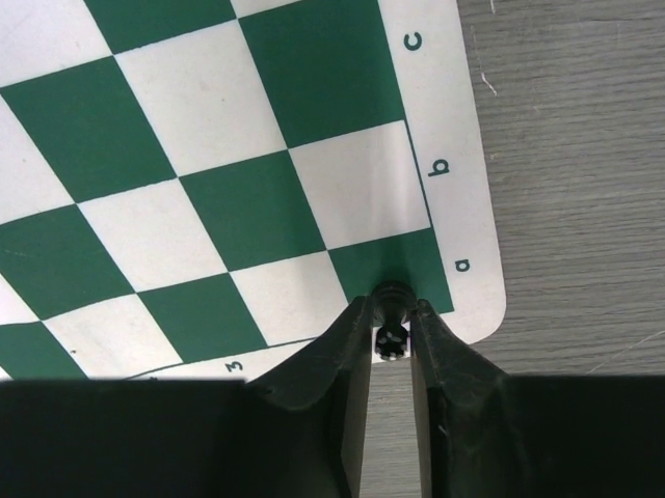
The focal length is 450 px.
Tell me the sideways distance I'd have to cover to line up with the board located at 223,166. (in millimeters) 52 mm left.
